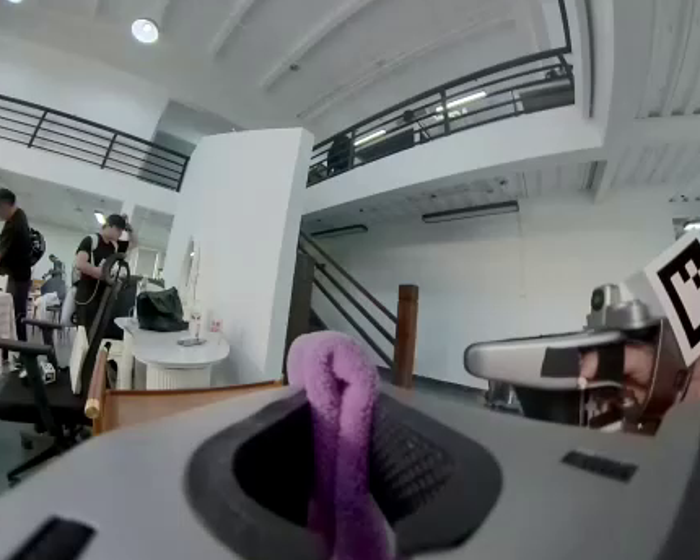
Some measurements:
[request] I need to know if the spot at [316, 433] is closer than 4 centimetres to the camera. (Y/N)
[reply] N
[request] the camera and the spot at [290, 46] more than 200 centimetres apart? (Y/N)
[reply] Y
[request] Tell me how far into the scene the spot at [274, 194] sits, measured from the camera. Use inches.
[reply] That's 49.3 inches.
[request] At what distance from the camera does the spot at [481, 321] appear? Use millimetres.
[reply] Looks like 2828 millimetres.
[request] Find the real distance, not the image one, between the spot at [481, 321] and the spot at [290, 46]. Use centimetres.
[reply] My estimate is 552.3 centimetres.
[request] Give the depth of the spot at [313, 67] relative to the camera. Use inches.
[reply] Somewhere near 147.6 inches.
